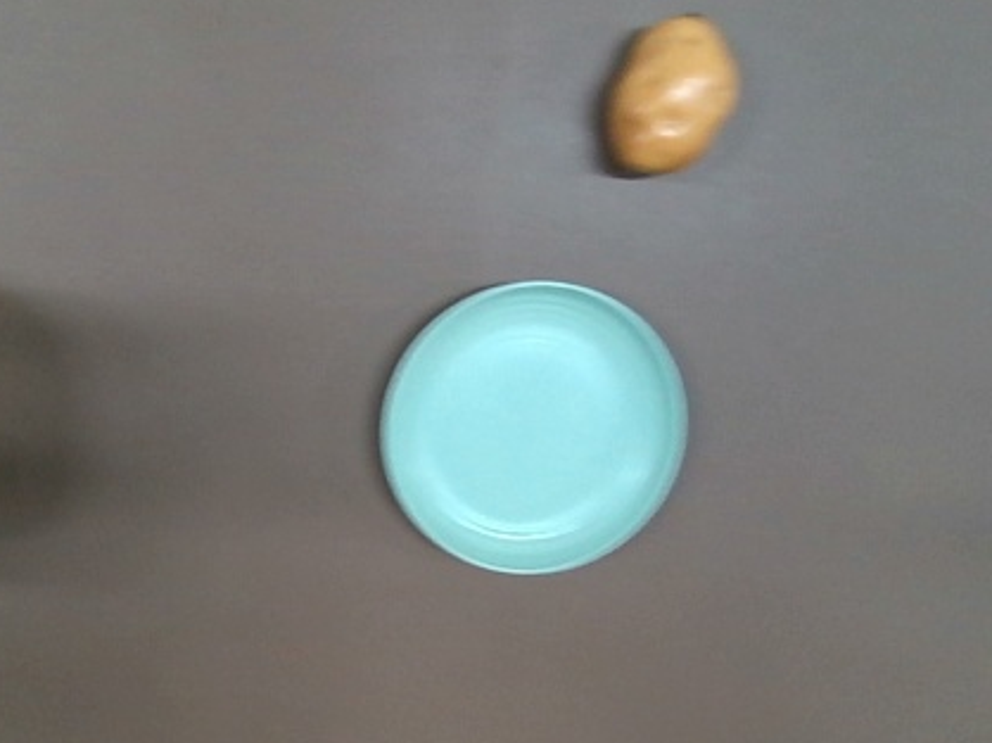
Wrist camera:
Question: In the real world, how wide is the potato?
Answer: 6.8 cm.

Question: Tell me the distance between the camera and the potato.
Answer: 53.1 cm.

